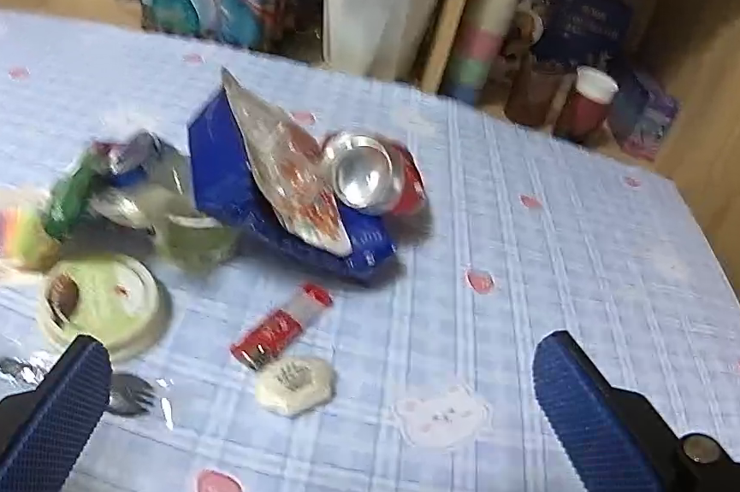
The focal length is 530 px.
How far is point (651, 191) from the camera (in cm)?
63.6
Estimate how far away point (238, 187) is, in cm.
30.8
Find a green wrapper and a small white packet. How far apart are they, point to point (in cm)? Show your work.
Green wrapper: pixel (72, 194), depth ≈ 31.3 cm
Small white packet: pixel (294, 386), depth ≈ 30.3 cm
Difference across the image ≈ 18.5 cm
Depth difference = 31.3 - 30.3 = 1.0 cm
Total distance = √(difference across the image² + depth difference²) = √(18.5² + 1.0²) = 18.5 cm
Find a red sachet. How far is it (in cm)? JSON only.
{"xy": [281, 326], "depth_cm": 34.2}
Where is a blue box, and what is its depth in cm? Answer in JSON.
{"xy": [239, 177], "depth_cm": 30.7}
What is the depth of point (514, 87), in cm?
75.2
